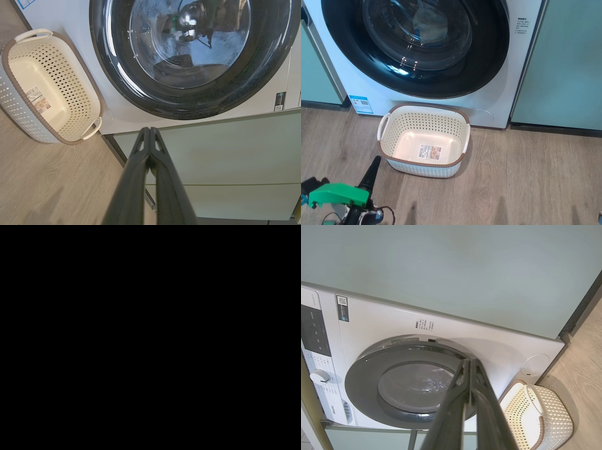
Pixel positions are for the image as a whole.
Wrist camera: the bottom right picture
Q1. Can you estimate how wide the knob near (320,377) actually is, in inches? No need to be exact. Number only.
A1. 2

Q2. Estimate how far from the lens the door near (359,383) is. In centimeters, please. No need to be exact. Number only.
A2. 51

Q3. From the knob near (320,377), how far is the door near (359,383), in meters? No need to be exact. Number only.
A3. 0.12

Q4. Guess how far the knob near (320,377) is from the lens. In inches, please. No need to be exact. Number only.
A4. 19

